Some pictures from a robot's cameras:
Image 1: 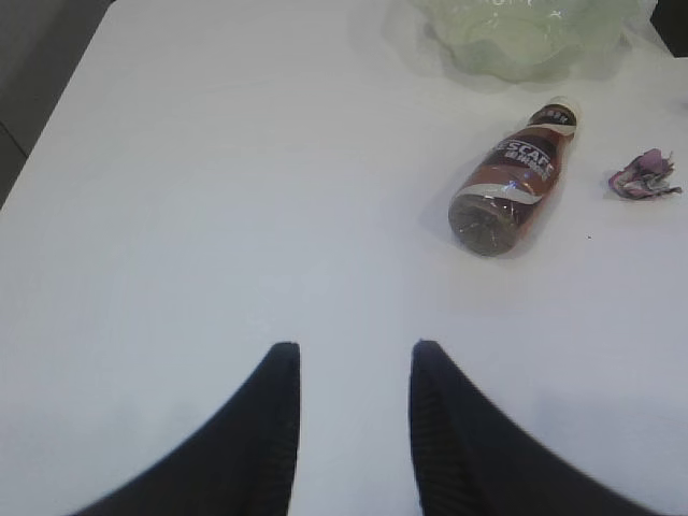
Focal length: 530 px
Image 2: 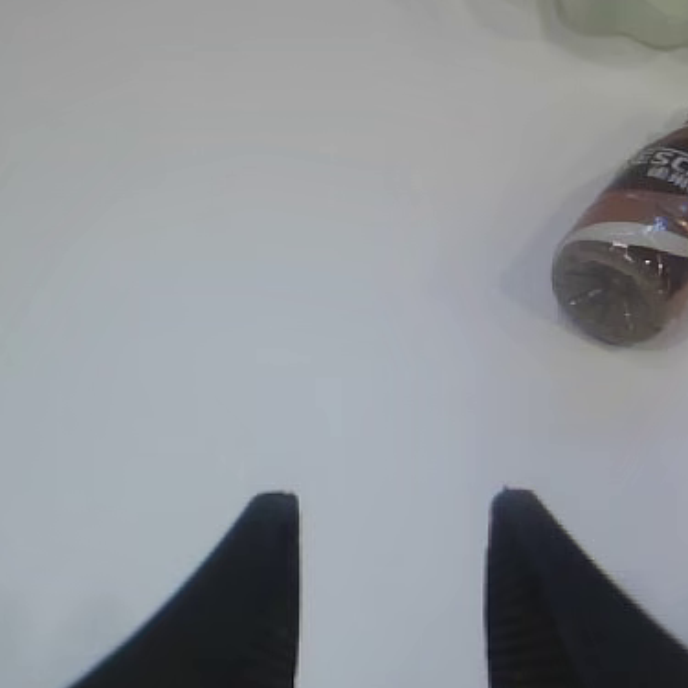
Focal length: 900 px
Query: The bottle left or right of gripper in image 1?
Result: Right.
